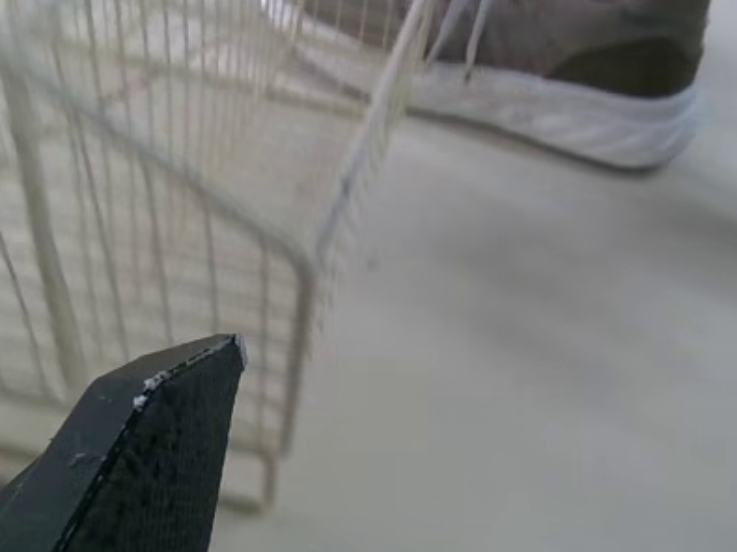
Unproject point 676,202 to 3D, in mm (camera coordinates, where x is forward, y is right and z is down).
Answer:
(384, 167, -40)

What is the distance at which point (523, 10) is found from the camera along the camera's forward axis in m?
0.366

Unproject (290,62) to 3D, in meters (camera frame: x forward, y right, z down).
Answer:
(0.414, -0.042, -0.118)

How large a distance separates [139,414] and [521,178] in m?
0.333

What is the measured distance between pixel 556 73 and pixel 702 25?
81mm

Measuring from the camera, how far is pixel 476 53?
37.3cm

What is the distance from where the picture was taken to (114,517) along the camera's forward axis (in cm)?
6.5

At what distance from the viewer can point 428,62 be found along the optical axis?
38.0cm

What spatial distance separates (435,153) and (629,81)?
10.7cm

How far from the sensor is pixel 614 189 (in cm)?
38.5

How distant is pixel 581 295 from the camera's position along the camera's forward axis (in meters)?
0.325

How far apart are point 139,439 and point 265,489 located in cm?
17.6

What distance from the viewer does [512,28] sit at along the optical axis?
1.208ft

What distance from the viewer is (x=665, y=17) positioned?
0.357 metres

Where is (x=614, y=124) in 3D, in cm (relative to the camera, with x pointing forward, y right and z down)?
(38.2, 13.1, -8.1)

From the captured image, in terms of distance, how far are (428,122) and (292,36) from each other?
87mm

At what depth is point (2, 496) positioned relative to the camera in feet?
0.215
